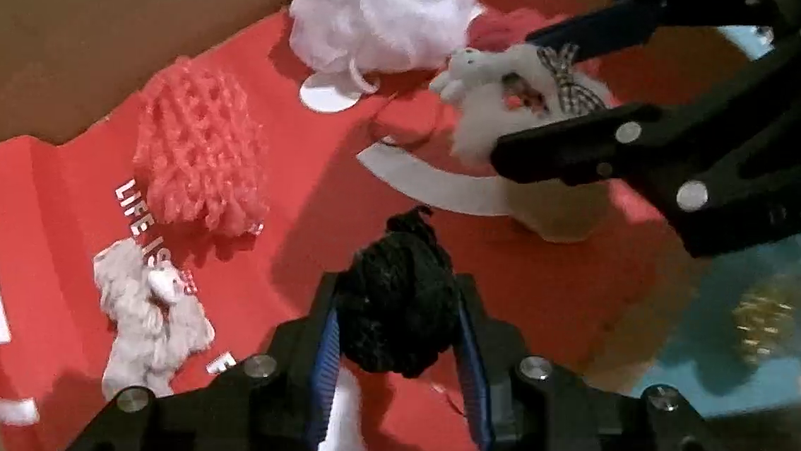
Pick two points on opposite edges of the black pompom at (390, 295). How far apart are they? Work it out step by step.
True size ≈ 3.1 cm
Opposite edges: (335, 303), (458, 286)
Size in pixels = √((458 − 335)² + (303 − 286)²) = 124 px
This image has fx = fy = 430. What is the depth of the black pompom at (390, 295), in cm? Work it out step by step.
Depth = focal length × true size ÷ size in pixels = 430 × 3.1 ÷ 124 = 10.8 cm
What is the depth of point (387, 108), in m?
0.218
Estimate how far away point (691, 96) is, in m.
0.201
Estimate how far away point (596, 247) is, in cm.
18.1
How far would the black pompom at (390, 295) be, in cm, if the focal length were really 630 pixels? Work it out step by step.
Depth = focal length × true size ÷ size in pixels = 630 × 3.1 ÷ 124 = 15.8 cm
